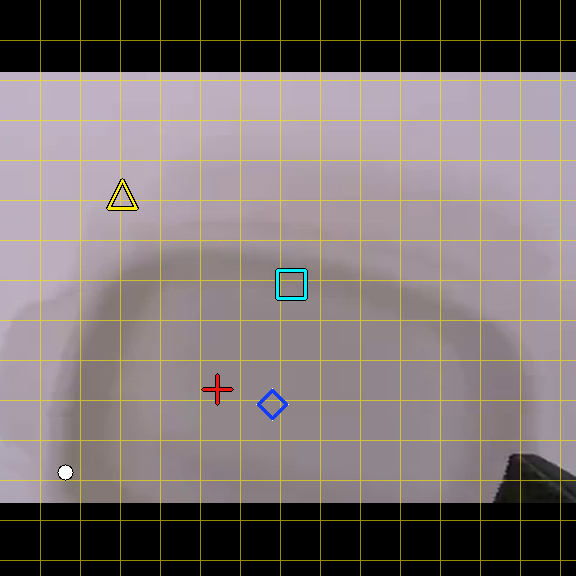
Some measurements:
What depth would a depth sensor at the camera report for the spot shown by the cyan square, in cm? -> 27.5 cm
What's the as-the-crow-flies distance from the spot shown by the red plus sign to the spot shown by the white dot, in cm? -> 7.9 cm
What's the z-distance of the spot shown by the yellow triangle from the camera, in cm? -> 27.1 cm
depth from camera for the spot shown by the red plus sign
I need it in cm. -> 27.0 cm
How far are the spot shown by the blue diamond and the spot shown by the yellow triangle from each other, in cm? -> 12.0 cm
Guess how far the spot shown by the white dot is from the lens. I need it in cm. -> 26.2 cm
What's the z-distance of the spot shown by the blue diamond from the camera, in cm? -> 27.2 cm
